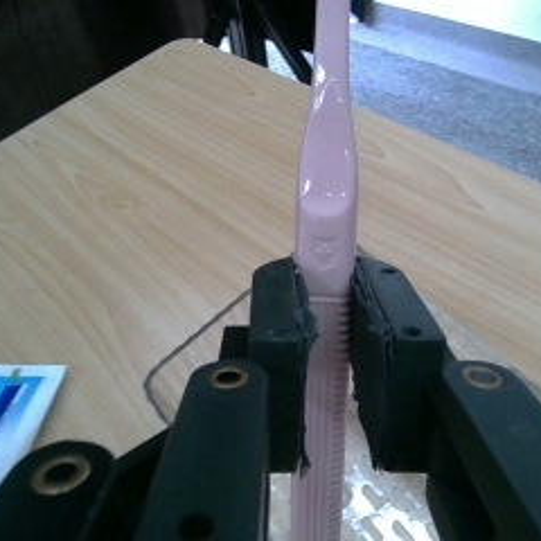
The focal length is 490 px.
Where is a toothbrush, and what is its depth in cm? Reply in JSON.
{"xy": [325, 217], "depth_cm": 9.7}
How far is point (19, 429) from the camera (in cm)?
25.7
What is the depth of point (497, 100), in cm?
132.7
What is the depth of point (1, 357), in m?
0.304
